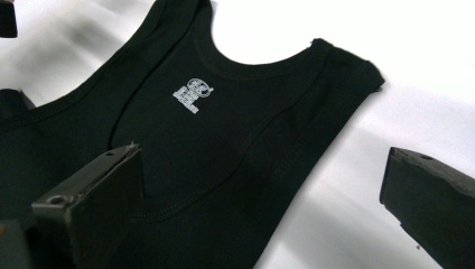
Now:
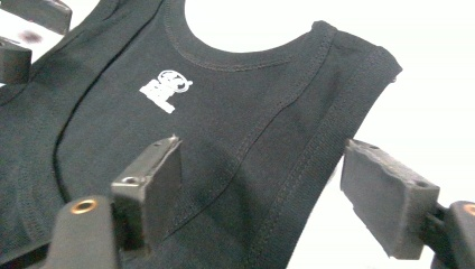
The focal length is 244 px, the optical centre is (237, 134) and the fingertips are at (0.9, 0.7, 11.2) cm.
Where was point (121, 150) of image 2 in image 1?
[157, 141]
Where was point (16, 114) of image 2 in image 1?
[83, 111]
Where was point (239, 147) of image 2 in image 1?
[245, 141]
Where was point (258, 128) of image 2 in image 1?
[260, 127]
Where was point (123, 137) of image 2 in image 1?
[159, 131]
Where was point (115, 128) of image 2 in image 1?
[153, 124]
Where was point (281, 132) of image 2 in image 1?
[277, 131]
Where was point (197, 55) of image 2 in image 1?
[218, 66]
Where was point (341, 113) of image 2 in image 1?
[327, 117]
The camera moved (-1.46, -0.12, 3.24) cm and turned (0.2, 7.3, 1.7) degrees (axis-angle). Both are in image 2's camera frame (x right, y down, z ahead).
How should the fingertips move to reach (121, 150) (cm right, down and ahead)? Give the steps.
In image 1: (157, 141)
Lens distortion: small
With the camera's turn undone = (157, 141) rotated by (-0.2, -7.3, -1.7) degrees = (121, 145)
Shift in y = 145 - 150 = -5 px, too small to triangulate
Depth: about 12.9 cm
Right of the camera = (x - centre x) * depth / focal length = (121 - 237) * 12.9 / 244 = -6.1 cm
Down from the camera = (y - centre y) * depth / focal length = (150 - 134) * 12.9 / 244 = 0.8 cm
Offset = (right, down, depth) - fingertips = (-6.1, 0.8, 12.9) - (0.9, 0.7, 11.2) = (-7.0, 0.1, 1.7) cm
Is that point where the fingertips would close? no
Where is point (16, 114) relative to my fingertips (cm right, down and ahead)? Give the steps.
In image 1: (83, 111)
Lens distortion: small
With the camera's turn undone = (83, 111) rotated by (-0.2, -7.3, -1.7) degrees = (35, 115)
Shift in x = 35 - 16 = 19 px
Pixels from centre = 35 - 237 = -202 px
Depth = (focal length * move right - pixels from centre * move ahead) / shift = (244 * (-1.46) - (-202) * 3.24) / 19 = (-356.24 - (-654.48)) / 19 = 298.24 / 19 = 15.7 cm
Right of the camera = (x - centre x) * depth / focal length = (16 - 237) * 15.7 / 244 = -14.2 cm
Down from the camera = (y - centre y) * depth / focal length = (114 - 134) * 15.7 / 244 = -1.3 cm
Offset = (right, down, depth) - fingertips = (-14.2, -1.3, 15.7) - (0.9, 0.7, 11.2) = (-15.1, -2.0, 4.5) cm
Is that point where the fingertips would close? no
